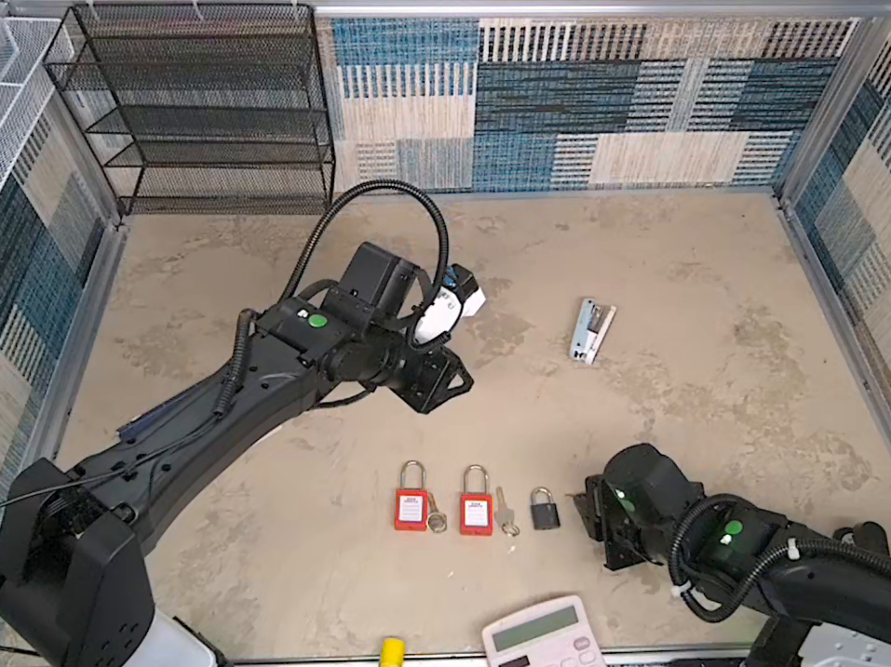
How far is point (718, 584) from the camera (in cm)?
60.9
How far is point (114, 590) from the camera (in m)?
0.427
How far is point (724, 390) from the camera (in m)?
1.002
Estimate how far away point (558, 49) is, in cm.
107.3
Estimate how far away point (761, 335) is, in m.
1.058
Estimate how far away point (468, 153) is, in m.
1.224
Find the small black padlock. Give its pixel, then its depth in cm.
(546, 514), 88.2 cm
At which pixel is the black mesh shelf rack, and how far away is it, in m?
(195, 109), 1.132 m
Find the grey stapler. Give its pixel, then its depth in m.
(595, 319), 1.050 m
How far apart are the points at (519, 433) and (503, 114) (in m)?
0.519
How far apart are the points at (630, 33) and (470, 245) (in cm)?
40.7
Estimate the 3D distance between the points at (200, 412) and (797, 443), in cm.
80.2
